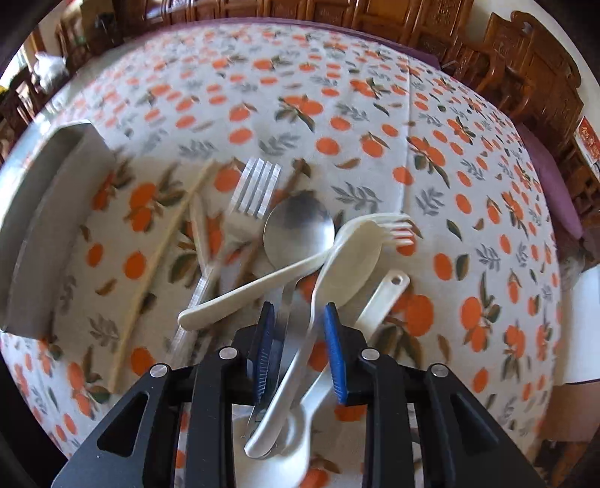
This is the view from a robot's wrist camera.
Operator: What depth would a depth sensor at the camera report for pixel (220, 99)? Use cm.
Robot: About 20.1 cm from the camera.
Operator: What distance separates pixel (236, 370) from the camera? Use cm.
Robot: About 7.2 cm.
Operator: From the camera, how far is pixel (345, 214)? Use cm.
Robot: 15.9 cm, roughly.
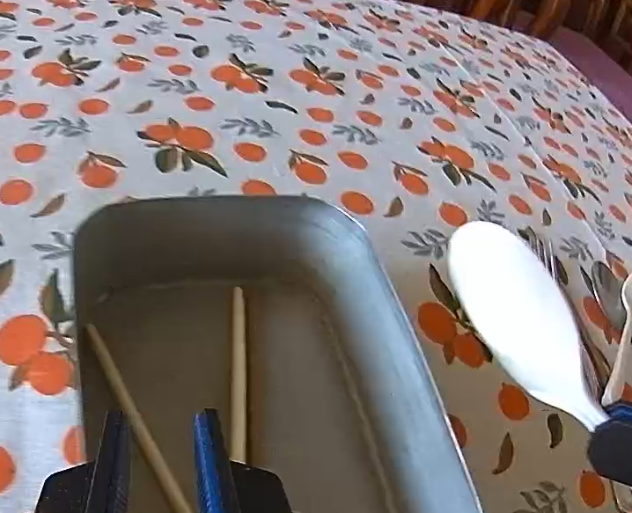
Operator: What depth would a depth sensor at the camera report for pixel (349, 432)? Use cm.
Robot: About 22.5 cm from the camera.
Operator: What distance separates pixel (44, 162) from the camera? Use cm.
Robot: About 28.9 cm.
Operator: From the camera, how far is pixel (300, 504)? Use cm.
Robot: 19.6 cm, roughly.
